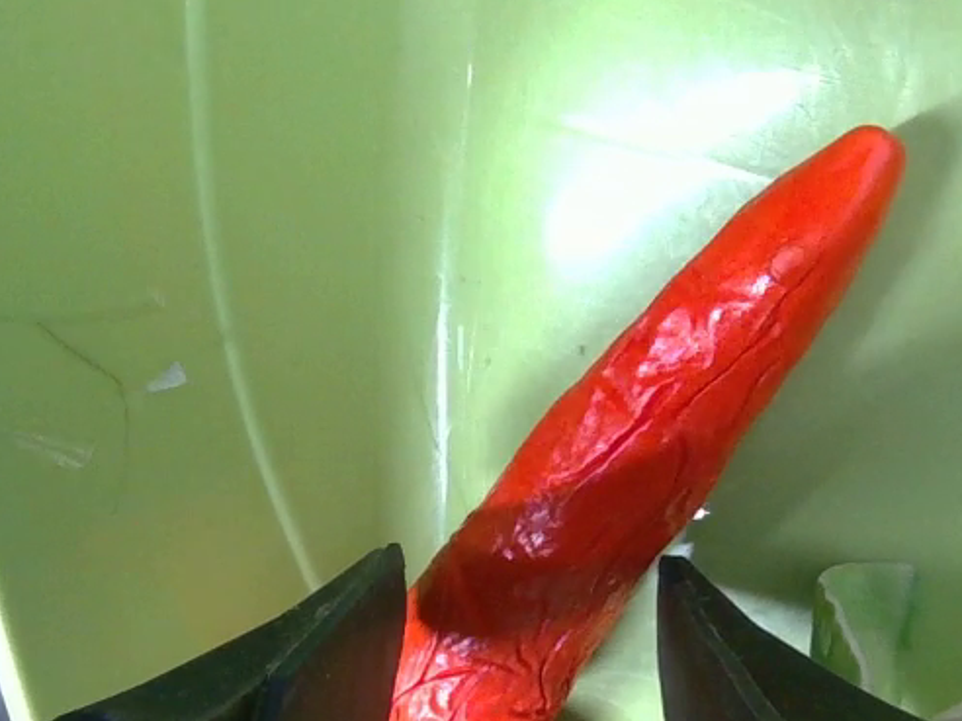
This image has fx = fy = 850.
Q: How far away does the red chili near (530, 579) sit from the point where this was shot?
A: ~13.1 cm
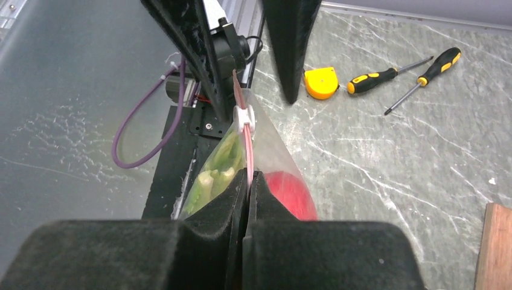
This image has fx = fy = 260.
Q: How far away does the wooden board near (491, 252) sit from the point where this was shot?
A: ~38.7 cm
